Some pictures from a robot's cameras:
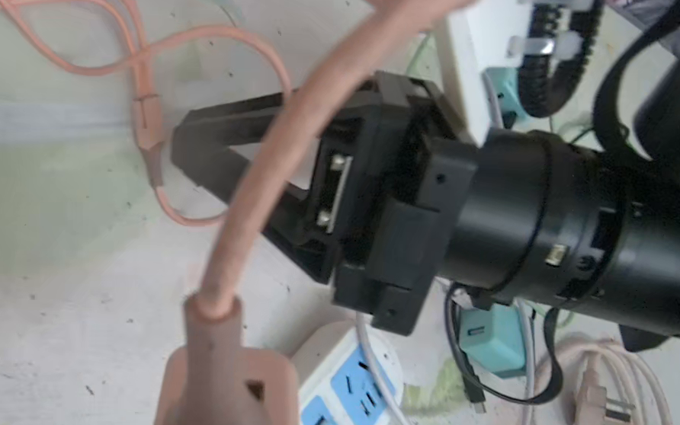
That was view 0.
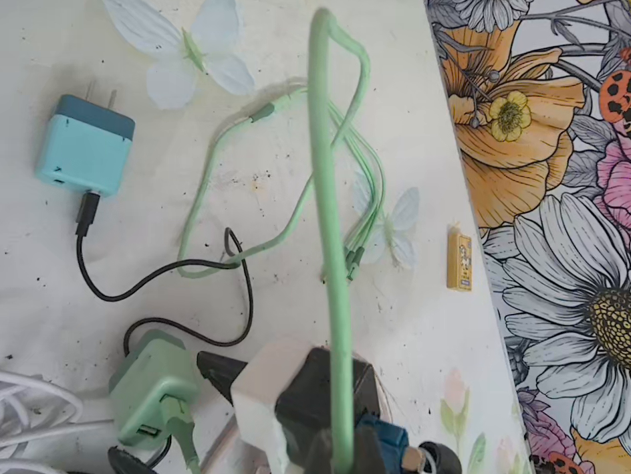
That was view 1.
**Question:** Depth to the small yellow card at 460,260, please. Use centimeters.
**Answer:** About 51.4 cm

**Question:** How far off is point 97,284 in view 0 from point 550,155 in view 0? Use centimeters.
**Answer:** About 18.2 cm

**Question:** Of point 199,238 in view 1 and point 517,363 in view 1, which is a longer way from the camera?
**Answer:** Point 517,363 in view 1

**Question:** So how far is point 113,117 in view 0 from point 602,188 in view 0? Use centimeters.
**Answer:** About 20.0 cm

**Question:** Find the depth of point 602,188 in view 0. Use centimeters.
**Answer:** About 19.9 cm

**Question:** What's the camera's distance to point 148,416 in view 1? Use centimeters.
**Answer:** About 25.1 cm

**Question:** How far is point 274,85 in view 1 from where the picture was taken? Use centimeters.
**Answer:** About 38.0 cm

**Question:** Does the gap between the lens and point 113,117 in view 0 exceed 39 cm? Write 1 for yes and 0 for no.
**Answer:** 0

